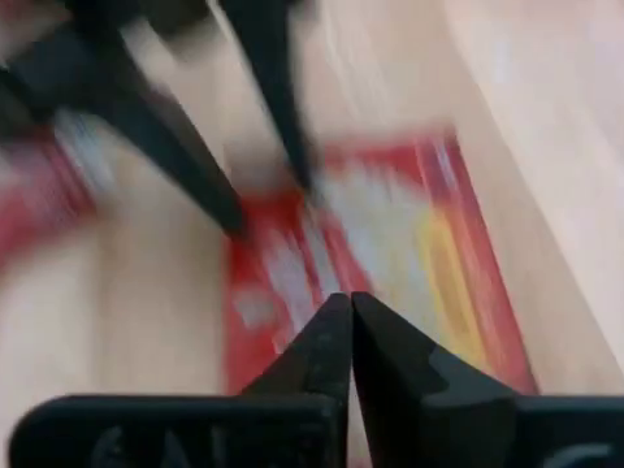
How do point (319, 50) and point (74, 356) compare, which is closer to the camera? point (74, 356)
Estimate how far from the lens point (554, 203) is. approx. 17.9 centimeters
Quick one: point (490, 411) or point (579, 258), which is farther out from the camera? point (579, 258)
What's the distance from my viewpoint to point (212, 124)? approx. 22.2 centimeters
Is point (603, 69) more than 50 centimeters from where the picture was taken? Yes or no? no
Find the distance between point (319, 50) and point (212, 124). approx. 8.0 centimeters
